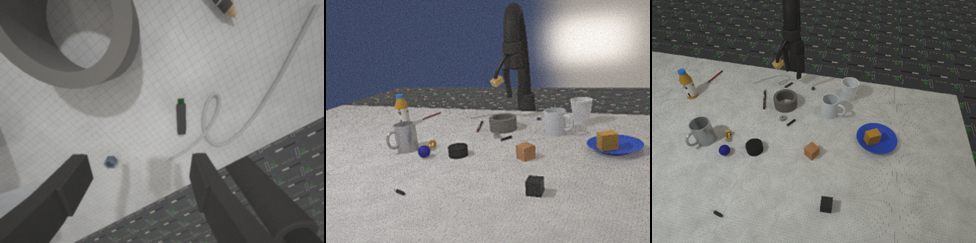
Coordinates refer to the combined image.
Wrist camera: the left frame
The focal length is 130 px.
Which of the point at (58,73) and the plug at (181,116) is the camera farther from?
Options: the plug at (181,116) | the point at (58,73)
the plug at (181,116)

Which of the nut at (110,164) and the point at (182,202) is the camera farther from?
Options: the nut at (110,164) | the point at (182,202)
the point at (182,202)

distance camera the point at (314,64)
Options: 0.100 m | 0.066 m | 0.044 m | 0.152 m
0.152 m

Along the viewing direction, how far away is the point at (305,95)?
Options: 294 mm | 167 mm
167 mm

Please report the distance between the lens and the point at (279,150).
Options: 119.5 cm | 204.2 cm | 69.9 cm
119.5 cm

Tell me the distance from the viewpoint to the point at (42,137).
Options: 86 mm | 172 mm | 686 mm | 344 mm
172 mm

